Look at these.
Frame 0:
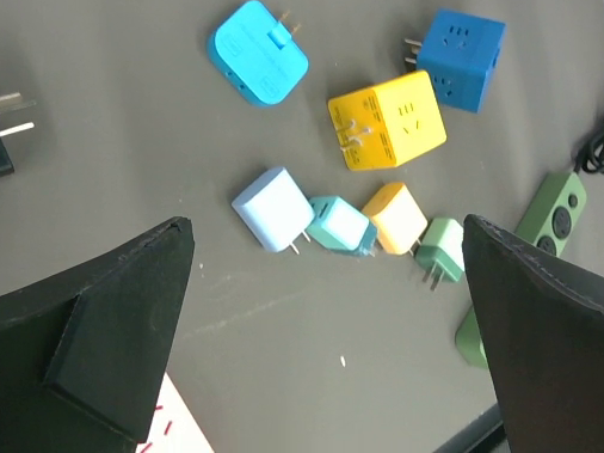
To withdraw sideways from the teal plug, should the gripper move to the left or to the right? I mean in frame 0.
Left
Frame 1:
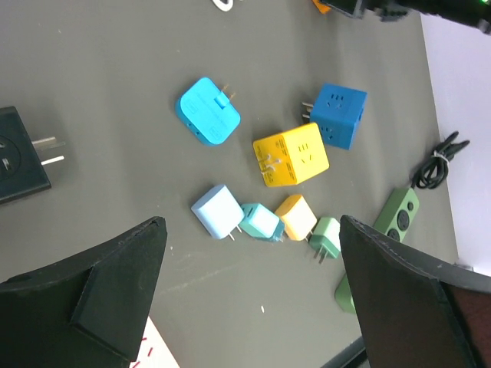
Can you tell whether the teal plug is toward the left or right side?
Right
